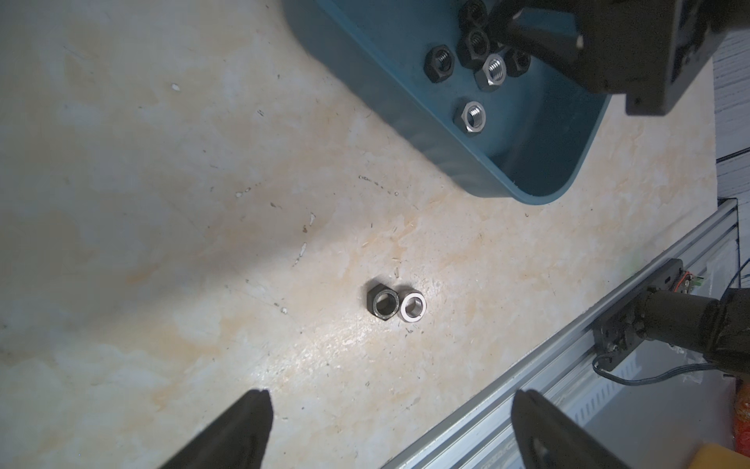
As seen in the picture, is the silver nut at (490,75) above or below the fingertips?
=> above
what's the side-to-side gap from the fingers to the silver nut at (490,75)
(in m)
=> right 0.095
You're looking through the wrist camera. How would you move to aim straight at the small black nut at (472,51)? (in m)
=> right 0.072 and up 0.125
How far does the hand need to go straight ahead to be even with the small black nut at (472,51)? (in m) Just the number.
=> 0.193
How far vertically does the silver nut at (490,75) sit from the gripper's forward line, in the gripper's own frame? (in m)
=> up 0.111
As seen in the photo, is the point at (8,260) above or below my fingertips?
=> above
